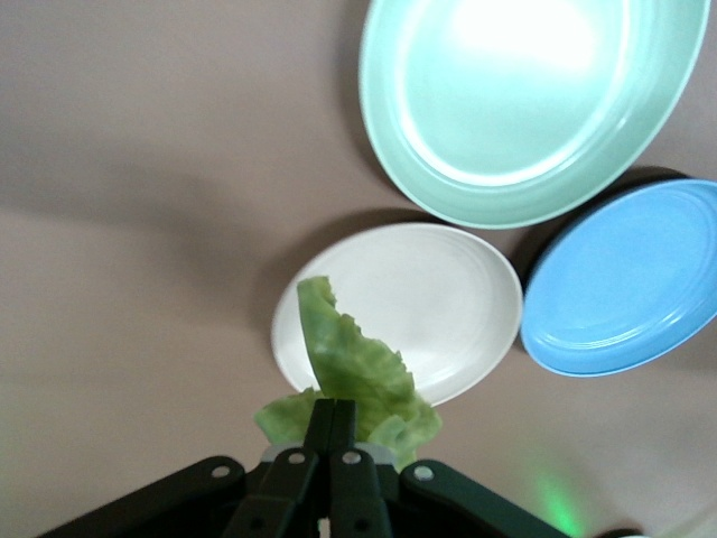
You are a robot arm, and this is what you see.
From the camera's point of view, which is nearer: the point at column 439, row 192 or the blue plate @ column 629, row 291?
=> the point at column 439, row 192
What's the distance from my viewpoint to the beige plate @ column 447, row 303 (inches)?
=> 13.9 in
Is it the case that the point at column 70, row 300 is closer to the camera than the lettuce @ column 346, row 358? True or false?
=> false
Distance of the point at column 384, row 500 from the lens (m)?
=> 0.107 m
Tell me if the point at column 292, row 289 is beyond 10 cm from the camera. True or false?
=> true
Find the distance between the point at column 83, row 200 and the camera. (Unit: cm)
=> 27.0 cm
